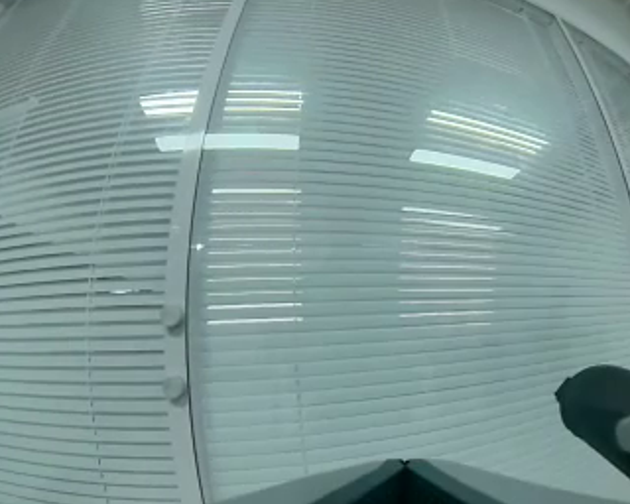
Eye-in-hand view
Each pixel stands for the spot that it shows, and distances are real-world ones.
Question: Let me check the distance from the spot at pixel (160, 97) to the spot at pixel (514, 256).
Answer: 71.3 centimetres

Question: Estimate the camera's range to the spot at pixel (156, 251).
Answer: 44.3 centimetres

Question: How far is the spot at pixel (546, 225) from me, looking through this camera?
Answer: 50.1 centimetres

Question: Please report the distance between the lens and the spot at pixel (538, 237).
Answer: 49.2 centimetres

Question: what is distance of the spot at pixel (254, 48) to the camera
Answer: 56.0 centimetres

